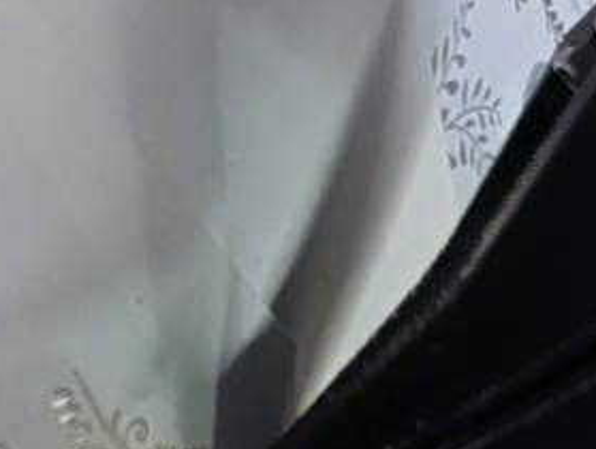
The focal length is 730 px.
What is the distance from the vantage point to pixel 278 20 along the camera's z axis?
0.277ft

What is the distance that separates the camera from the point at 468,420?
0.062 meters

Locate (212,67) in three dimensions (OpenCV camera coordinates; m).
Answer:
(-0.009, -0.017, 0.076)

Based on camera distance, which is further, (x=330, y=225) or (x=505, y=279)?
(x=330, y=225)

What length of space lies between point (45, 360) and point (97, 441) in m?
0.010

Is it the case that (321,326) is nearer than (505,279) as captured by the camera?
No

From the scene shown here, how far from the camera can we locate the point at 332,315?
98 mm

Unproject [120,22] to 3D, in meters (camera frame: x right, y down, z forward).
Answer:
(-0.017, -0.019, 0.065)

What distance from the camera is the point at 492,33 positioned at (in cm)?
13.9

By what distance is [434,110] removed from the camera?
0.394ft

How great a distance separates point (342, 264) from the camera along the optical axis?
0.099 meters

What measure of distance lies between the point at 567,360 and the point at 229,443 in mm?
42

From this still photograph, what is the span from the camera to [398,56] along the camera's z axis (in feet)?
0.356

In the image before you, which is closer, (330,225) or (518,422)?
(518,422)

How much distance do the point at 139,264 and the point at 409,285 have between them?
57 millimetres

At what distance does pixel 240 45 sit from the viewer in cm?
7.9

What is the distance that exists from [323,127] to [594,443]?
53mm

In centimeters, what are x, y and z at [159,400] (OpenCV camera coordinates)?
(-1.4, 1.8, 7.2)

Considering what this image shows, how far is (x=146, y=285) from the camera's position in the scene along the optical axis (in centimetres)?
7.0

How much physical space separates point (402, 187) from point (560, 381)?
5.8 cm
